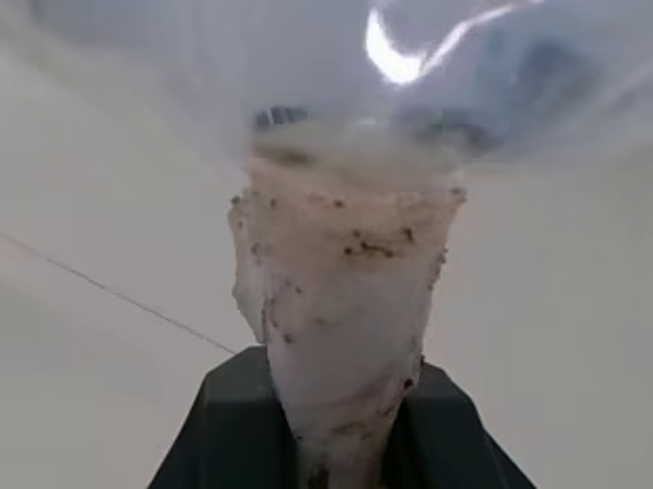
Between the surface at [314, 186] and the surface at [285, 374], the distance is 0.017 meters.
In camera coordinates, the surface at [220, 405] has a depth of 0.074 meters.
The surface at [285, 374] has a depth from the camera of 0.070 meters.
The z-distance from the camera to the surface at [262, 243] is 0.065 meters.
